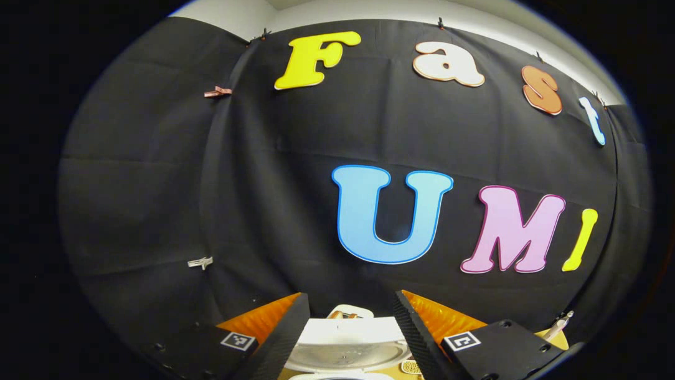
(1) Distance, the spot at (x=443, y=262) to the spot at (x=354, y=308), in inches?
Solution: roughly 12.1 inches
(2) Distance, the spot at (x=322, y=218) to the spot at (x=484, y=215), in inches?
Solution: roughly 18.2 inches
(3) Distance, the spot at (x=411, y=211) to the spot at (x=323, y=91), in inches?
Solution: roughly 19.5 inches
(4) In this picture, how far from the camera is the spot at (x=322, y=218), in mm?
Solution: roughly 567 millimetres
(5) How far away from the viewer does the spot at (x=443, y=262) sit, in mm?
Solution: roughly 460 millimetres
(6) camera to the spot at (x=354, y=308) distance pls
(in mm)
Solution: roughly 503 millimetres
